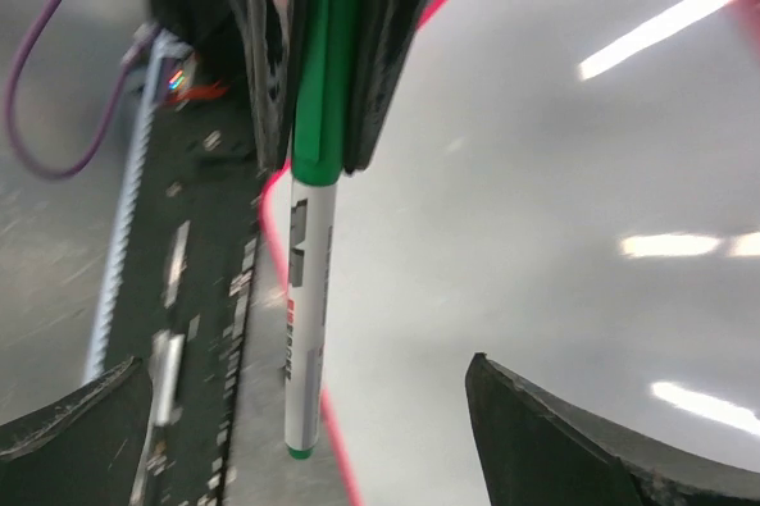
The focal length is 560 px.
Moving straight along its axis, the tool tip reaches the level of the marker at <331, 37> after 0.019m.
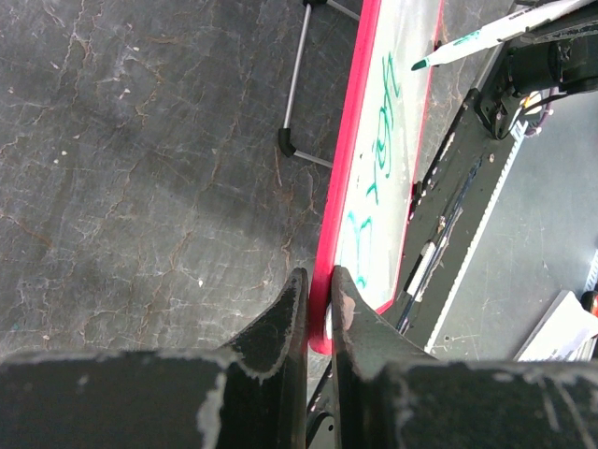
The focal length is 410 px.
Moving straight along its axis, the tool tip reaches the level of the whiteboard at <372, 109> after 0.052m.
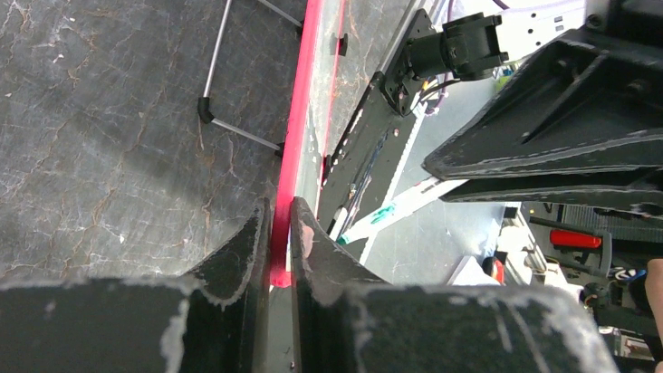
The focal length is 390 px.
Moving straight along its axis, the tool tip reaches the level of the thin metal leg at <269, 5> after 0.329m.
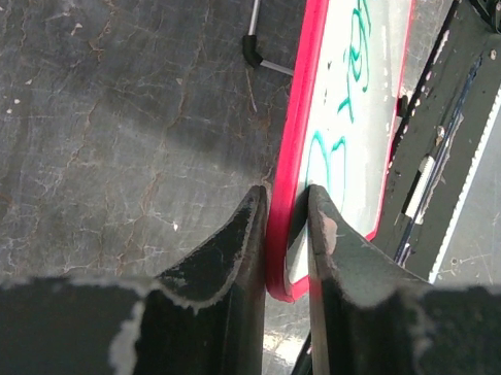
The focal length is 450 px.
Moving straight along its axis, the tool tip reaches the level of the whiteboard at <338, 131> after 0.032m.
